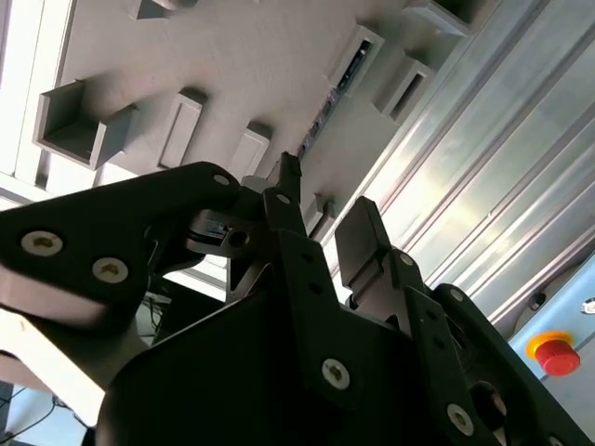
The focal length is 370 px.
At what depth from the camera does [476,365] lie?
0.103 m

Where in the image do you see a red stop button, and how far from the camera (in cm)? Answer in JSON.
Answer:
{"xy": [558, 355], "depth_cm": 28.5}

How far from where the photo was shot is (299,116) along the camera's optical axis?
0.792 feet

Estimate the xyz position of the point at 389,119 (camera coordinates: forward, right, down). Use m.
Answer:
(0.241, 0.061, -0.066)

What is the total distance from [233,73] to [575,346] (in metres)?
0.342

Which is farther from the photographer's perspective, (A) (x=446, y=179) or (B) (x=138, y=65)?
(A) (x=446, y=179)

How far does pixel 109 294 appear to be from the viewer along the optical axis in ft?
0.215

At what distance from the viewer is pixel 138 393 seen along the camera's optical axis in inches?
2.16

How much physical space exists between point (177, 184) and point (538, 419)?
0.105 meters

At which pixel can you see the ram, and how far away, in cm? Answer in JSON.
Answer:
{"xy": [325, 106], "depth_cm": 23.1}

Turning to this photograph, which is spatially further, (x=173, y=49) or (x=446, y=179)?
(x=446, y=179)

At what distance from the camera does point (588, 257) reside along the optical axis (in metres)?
0.274

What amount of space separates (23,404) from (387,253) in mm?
1982

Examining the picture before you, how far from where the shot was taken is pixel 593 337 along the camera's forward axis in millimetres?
304

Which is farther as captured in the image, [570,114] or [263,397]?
[570,114]

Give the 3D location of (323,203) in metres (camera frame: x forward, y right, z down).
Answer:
(0.265, 0.019, -0.012)

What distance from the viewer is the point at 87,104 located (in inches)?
9.45

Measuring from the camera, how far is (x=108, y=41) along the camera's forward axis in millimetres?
219

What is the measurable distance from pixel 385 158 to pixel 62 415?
1912 mm
